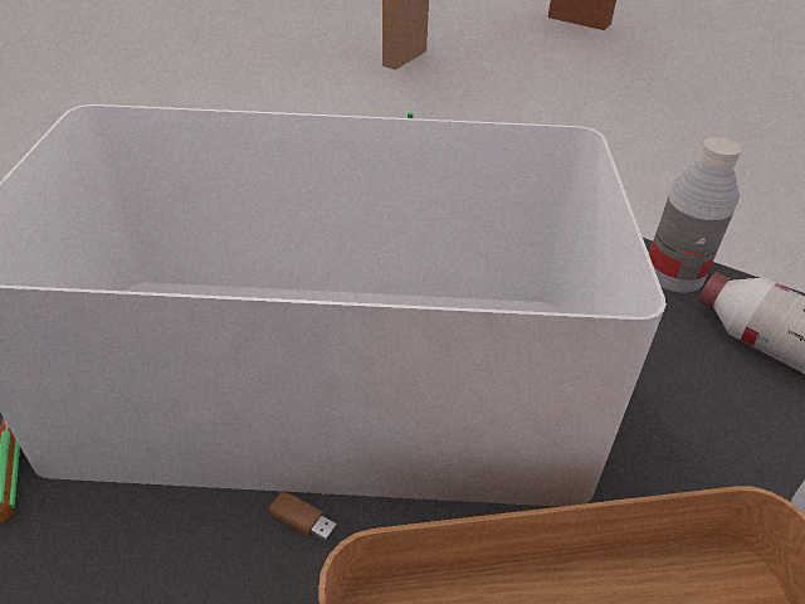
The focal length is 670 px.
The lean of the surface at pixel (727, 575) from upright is 90 deg.
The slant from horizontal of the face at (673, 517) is 90 deg.
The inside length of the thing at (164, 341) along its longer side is 39 cm.
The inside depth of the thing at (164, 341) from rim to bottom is 17 cm.
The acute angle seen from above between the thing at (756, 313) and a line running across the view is 45 deg.
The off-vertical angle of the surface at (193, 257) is 0 deg.
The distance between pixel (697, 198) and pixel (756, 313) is 11 cm.
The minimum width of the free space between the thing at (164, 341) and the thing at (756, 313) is 12 cm.
